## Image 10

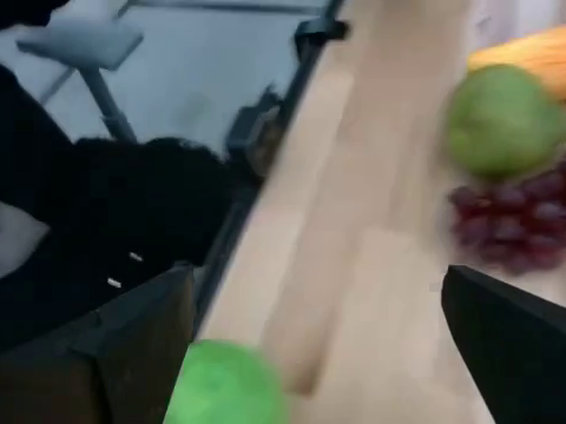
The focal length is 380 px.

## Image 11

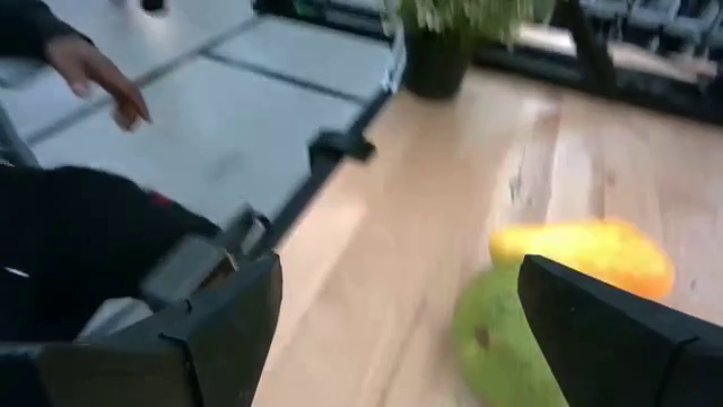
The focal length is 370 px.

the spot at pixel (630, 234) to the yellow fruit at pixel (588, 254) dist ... 4.4 centimetres
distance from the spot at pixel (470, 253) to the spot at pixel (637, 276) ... 10.6 centimetres
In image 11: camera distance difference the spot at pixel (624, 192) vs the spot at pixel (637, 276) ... 11.0 centimetres
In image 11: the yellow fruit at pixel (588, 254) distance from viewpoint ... 22.7 centimetres
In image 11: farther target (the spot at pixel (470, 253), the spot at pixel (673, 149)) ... the spot at pixel (673, 149)
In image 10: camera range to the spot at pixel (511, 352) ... 7.7 centimetres
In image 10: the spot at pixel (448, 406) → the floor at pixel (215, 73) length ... 144.8 centimetres
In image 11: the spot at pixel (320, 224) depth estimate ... 29.5 centimetres
